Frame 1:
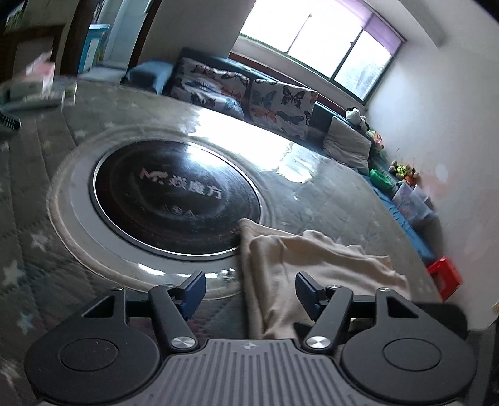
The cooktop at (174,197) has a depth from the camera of 0.263 metres.
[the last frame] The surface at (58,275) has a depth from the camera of 0.130 metres.
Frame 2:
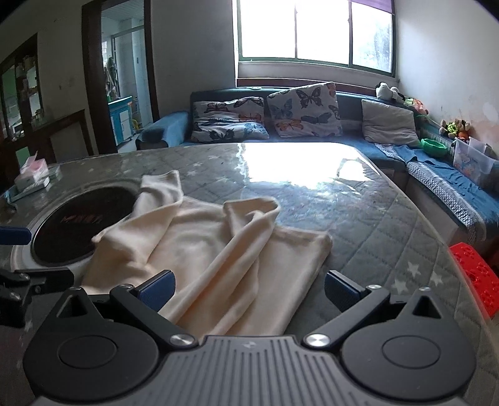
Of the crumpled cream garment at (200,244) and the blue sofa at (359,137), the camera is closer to the crumpled cream garment.
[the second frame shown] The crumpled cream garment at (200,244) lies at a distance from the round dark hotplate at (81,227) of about 0.236 metres.
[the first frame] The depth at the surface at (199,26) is 1.411 metres.
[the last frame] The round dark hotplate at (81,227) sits 0.320 metres from the camera.
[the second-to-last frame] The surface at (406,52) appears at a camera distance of 2.000 metres.
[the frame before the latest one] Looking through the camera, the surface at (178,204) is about 0.257 metres away.
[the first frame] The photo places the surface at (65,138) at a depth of 0.231 metres.
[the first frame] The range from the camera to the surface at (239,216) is 0.292 metres.
